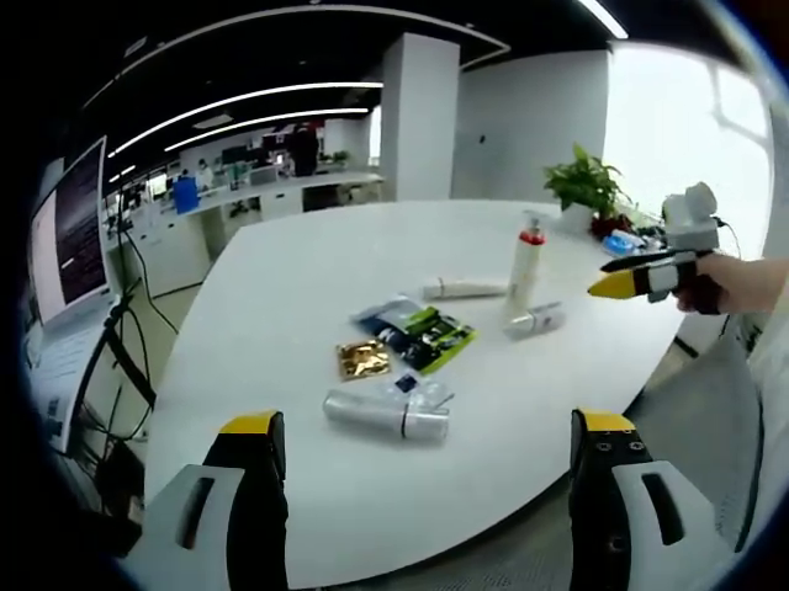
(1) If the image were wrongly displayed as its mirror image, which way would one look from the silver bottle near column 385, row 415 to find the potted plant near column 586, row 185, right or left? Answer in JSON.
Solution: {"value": "left"}
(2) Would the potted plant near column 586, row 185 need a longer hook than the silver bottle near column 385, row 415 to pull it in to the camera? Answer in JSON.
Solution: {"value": "yes"}
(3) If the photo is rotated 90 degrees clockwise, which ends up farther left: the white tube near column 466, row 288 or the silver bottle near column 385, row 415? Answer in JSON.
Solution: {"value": "the silver bottle"}
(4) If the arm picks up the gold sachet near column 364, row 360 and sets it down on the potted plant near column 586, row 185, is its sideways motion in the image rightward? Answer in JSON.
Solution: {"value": "yes"}
